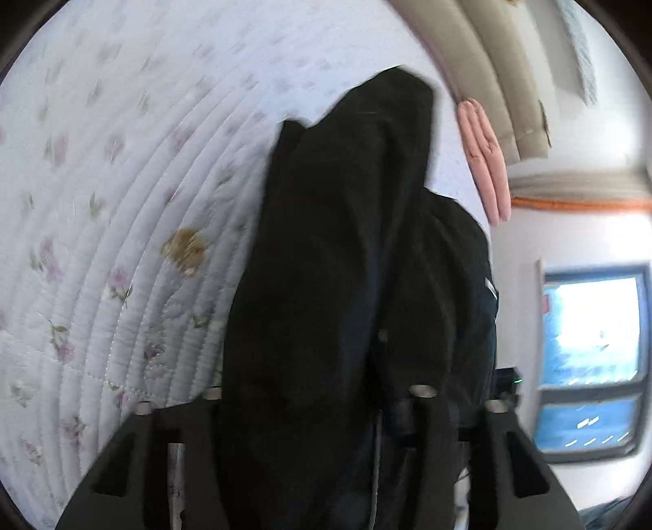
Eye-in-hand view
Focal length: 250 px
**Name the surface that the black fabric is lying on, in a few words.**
A quilted floral bedspread

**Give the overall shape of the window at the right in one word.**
Rectangular

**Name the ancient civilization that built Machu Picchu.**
The Inca civilization built Machu Picchu in the 15th century.

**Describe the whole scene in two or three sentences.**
A gripper reaches over a bed where a piece of black clothing lies on a pale quilt with a small flower pattern. A folded pink cloth and a beige padded surface are near the top right. A dark-framed window lets in daylight on the right side.

**Find the depth of the floral quilt at (122, 203). Reply in plain English.**
Seen from the camera, the floral quilt at (122, 203) lies at a depth of 0.090 m.

